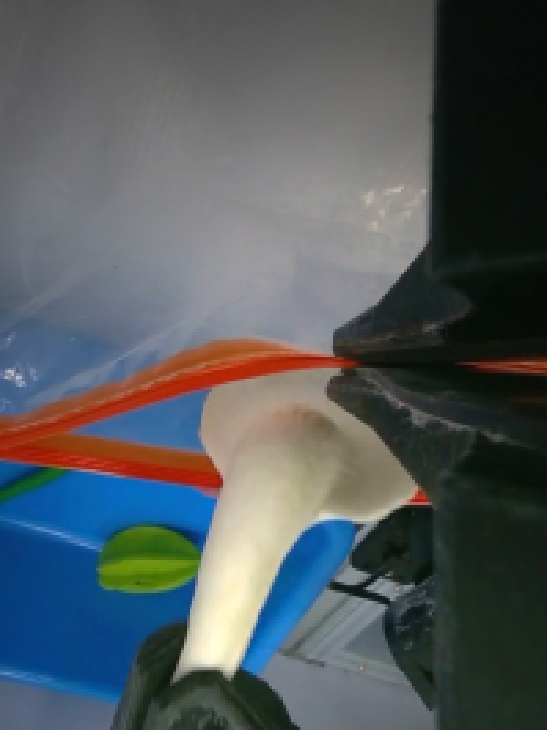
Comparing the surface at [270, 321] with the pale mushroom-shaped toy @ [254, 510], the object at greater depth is the surface at [270, 321].
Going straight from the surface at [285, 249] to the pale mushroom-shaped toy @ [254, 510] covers 10.2 inches.
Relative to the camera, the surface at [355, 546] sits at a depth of 21.2 inches.
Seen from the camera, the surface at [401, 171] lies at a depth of 13.0 inches.
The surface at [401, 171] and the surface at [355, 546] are 13.9 inches apart.
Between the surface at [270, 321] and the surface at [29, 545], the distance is 13.2 inches.
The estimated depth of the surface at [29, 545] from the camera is 21.1 inches.
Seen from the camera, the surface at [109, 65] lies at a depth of 11.9 inches.
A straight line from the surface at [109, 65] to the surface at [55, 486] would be 13.9 inches long.
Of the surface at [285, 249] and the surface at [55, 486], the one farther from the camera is the surface at [55, 486].
